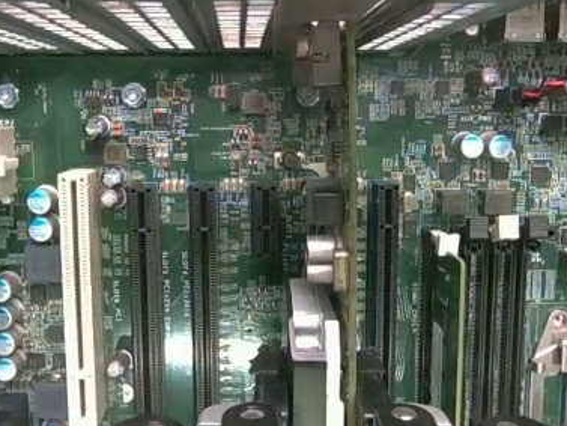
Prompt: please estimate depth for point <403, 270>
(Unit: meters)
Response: 0.213 meters

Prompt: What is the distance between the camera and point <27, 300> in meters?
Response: 0.205 meters

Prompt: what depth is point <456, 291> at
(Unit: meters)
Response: 0.186 meters

